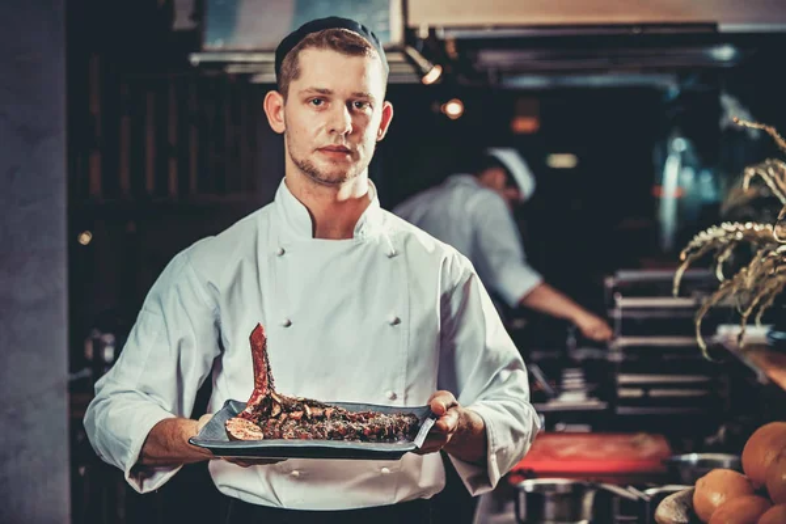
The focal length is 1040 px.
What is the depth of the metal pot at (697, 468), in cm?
315.2
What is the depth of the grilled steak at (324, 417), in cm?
210.9
